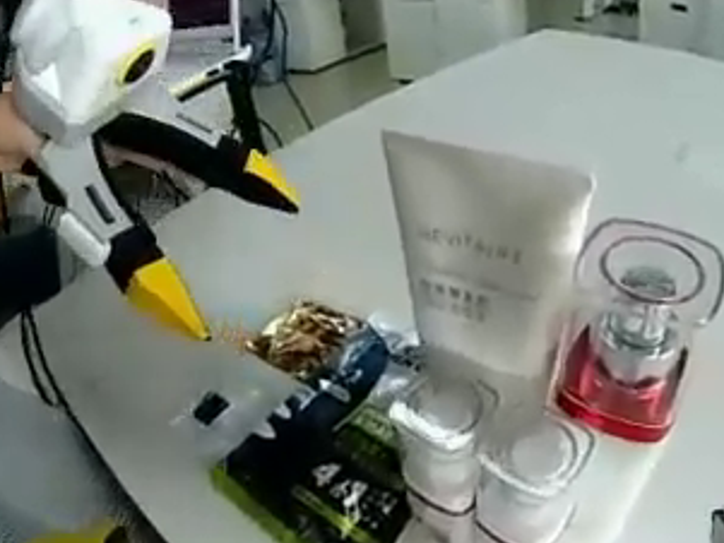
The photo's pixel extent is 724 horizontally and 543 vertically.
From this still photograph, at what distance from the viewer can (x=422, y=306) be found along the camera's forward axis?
0.157m

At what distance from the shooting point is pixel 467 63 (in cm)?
83.4

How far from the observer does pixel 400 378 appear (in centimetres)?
30.3

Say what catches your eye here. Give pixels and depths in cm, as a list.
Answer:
- tall white tube [482, 275]: 13.7 cm

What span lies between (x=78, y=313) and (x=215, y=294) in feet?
0.498

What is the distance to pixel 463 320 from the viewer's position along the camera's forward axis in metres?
0.148

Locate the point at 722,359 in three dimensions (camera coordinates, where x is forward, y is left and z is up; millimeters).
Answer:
(262, -231, -55)

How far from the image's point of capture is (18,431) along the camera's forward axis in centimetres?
30.5

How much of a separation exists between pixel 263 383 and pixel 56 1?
258mm

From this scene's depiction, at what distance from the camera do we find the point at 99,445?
0.986 feet

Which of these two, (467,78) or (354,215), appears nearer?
(354,215)

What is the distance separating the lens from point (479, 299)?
141 millimetres

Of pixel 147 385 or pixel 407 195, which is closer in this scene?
pixel 407 195

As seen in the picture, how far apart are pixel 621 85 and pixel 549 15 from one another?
2556 millimetres

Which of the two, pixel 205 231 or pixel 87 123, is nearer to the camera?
pixel 87 123

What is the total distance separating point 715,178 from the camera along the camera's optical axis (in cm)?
43.1

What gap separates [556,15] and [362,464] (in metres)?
3.332

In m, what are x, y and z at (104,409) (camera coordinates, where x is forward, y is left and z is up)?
(0.326, 0.190, -0.097)
